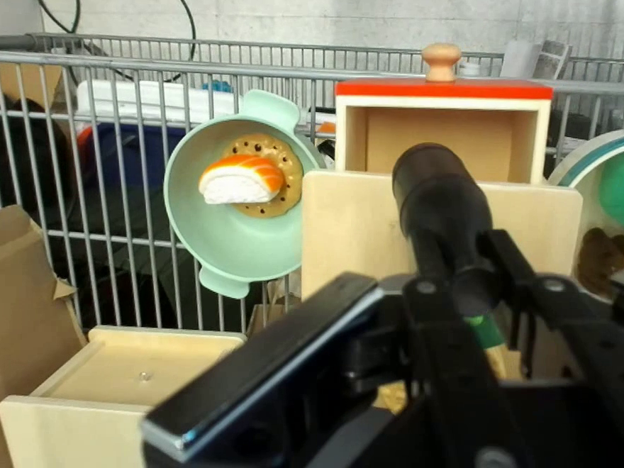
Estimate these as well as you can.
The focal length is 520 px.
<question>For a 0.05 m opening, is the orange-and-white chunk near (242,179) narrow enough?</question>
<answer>Yep</answer>
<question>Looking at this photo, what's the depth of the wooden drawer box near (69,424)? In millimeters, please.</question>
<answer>Somewhere near 371 mm.</answer>
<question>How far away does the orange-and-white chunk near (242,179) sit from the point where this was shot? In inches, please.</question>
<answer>Around 14.1 in.</answer>
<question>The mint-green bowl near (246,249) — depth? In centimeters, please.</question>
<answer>Depth: 39.8 cm.</answer>
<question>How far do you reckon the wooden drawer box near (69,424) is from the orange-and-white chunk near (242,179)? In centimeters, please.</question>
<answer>21.5 cm</answer>
